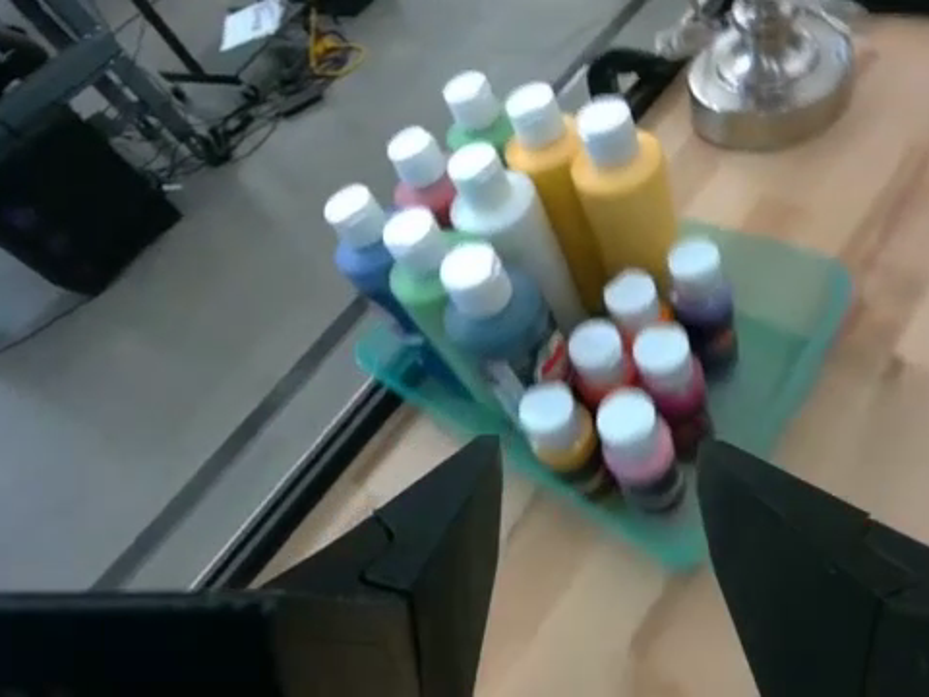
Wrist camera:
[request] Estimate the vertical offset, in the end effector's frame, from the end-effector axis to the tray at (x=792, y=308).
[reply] Down: 5.5 cm.
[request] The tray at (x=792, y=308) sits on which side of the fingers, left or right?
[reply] Right.
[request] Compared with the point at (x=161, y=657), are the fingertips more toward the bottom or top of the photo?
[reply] Top.
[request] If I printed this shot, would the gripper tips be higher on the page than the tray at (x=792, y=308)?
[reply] No.
